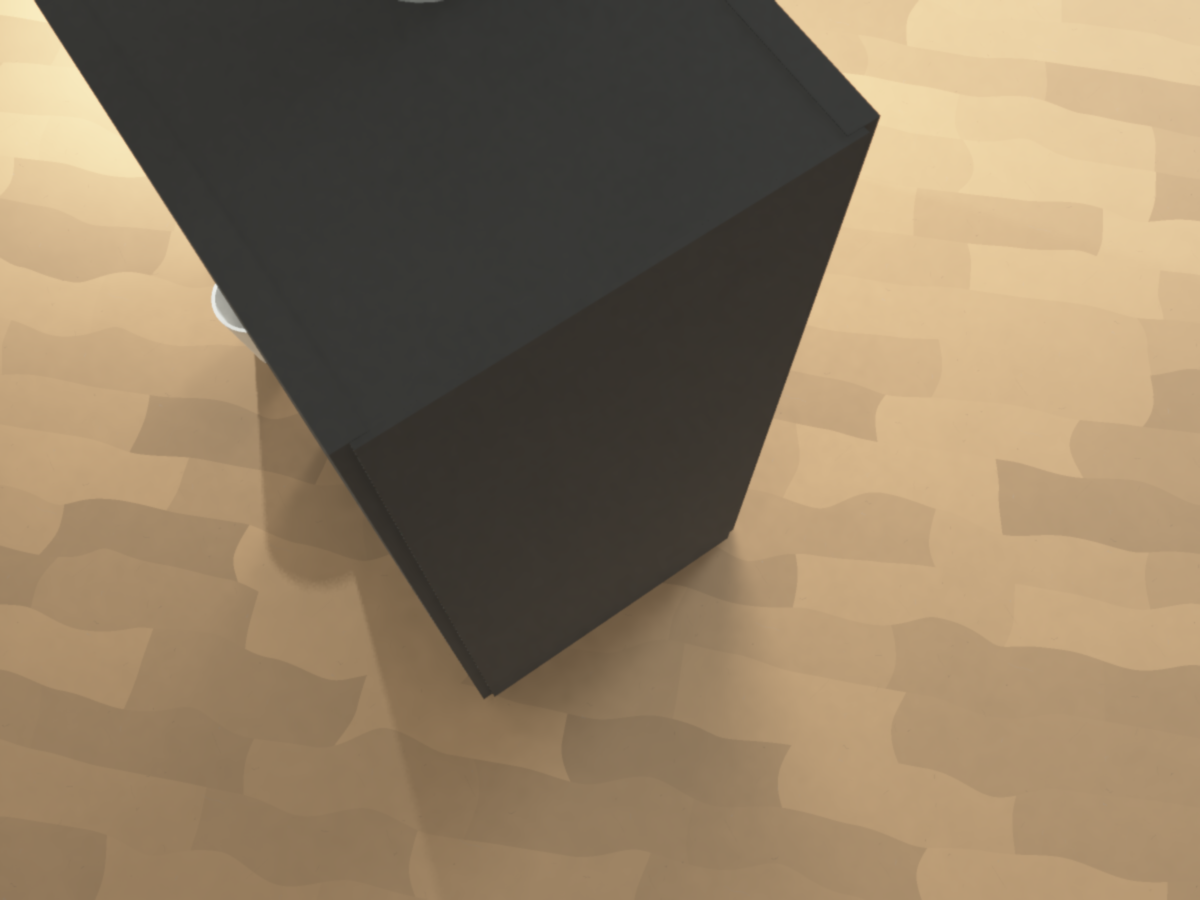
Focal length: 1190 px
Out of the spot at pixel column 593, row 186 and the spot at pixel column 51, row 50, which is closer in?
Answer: the spot at pixel column 593, row 186
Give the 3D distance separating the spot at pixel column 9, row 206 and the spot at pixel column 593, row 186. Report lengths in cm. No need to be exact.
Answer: 92 cm
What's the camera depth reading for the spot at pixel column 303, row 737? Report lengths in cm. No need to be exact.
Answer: 101 cm
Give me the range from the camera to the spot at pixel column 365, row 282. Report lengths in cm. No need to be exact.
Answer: 47 cm
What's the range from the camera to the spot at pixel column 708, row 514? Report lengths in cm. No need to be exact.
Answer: 93 cm
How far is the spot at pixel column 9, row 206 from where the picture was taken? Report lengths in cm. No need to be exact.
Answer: 119 cm
